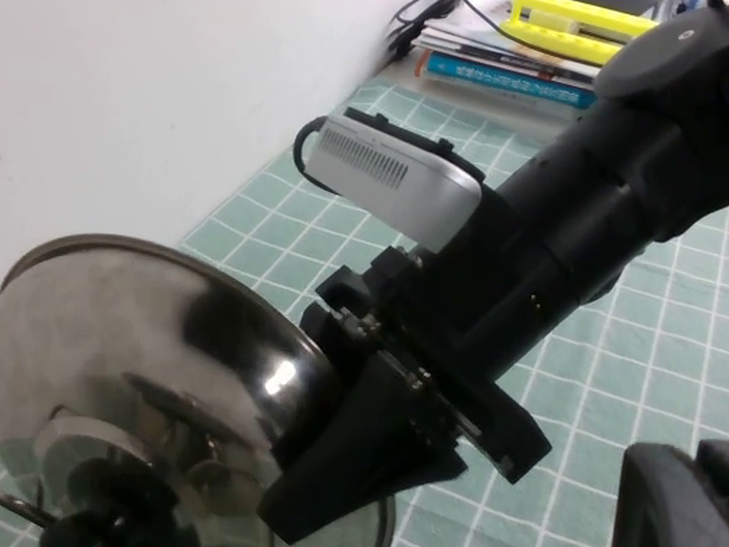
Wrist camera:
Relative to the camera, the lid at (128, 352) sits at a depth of 33.8 centimetres.
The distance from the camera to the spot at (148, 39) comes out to 61.5 centimetres.
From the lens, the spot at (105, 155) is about 61.3 centimetres away.
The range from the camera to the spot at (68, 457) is 36.4 centimetres.
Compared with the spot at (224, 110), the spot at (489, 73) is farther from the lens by 27.6 centimetres.
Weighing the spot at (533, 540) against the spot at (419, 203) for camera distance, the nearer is the spot at (419, 203).
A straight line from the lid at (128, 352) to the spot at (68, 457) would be 6.4 centimetres long.
